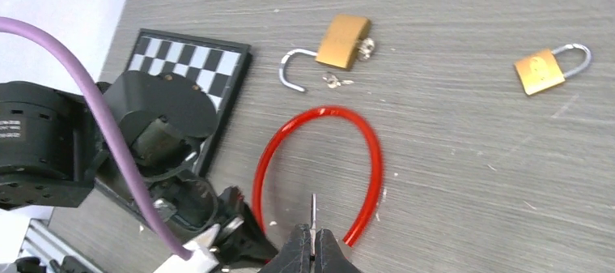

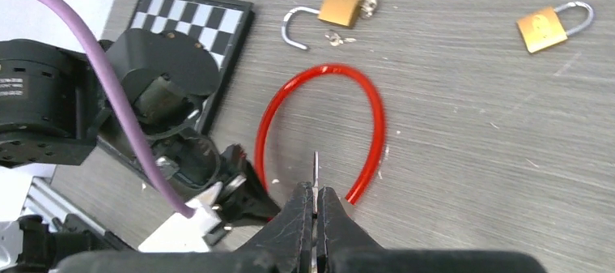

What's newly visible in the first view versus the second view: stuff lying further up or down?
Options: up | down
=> up
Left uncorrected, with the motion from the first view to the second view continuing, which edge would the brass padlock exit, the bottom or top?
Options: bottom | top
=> top
